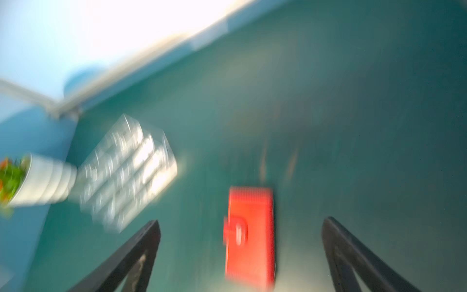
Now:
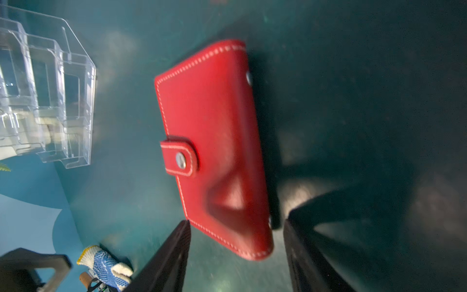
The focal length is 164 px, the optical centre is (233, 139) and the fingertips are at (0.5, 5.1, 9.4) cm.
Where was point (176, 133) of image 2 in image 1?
[238, 214]
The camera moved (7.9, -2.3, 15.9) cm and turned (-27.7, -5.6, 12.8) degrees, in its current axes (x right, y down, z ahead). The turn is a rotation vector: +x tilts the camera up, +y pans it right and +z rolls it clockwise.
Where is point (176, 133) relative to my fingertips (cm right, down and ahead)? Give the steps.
Same point in image 1: (238, 214)
Lens distortion: small
Without the rotation = (238, 214) rotated by (27.7, 5.6, -12.8) degrees = (260, 126)
Shift in x = 260 - 176 = 84 px
Pixels from centre = 260 - 233 = 27 px
Depth = (focal length * move right - pixels from centre * move ahead) / shift = (164 * 7.9 - 27 * 15.9) / 84 = (1295.6 - 429.3) / 84 = 866.3 / 84 = 10.3 cm
Right of the camera = (x - centre x) * depth / focal length = (176 - 233) * 10.3 / 164 = -3.6 cm
Down from the camera = (y - centre y) * depth / focal length = (133 - 139) * 10.3 / 164 = -0.4 cm
From the fingertips = (right, down, depth) - fingertips = (-3.6, -0.4, 10.3) - (0.5, 5.1, 9.4) = (-4.1, -5.5, 0.9) cm
Between the fingers? no
